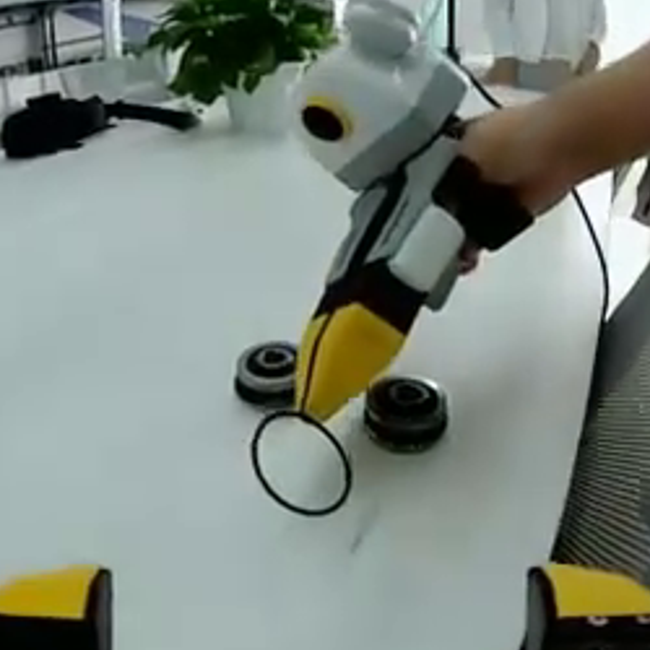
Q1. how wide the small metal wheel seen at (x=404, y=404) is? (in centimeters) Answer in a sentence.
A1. The small metal wheel seen at (x=404, y=404) is roughly 3.9 cm across.

